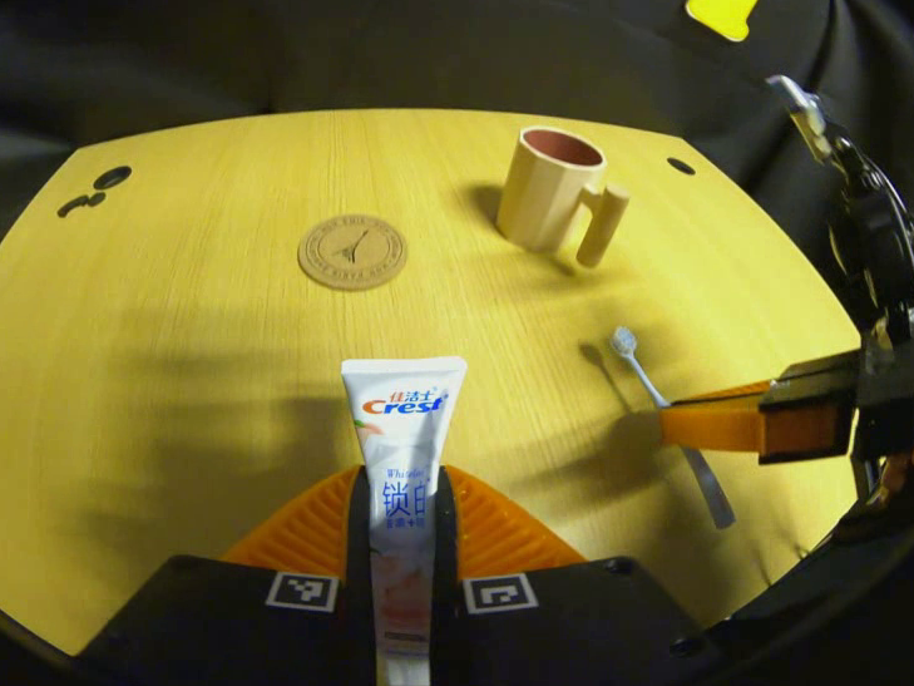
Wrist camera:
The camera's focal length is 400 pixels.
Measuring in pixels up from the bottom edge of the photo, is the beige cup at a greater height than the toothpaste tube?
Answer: Yes.
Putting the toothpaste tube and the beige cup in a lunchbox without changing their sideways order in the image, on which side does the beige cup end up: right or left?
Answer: Right.
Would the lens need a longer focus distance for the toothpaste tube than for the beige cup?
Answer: No.
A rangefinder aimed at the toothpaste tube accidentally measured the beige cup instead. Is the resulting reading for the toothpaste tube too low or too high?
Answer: Too high.
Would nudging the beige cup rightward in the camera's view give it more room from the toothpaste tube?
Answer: Yes.
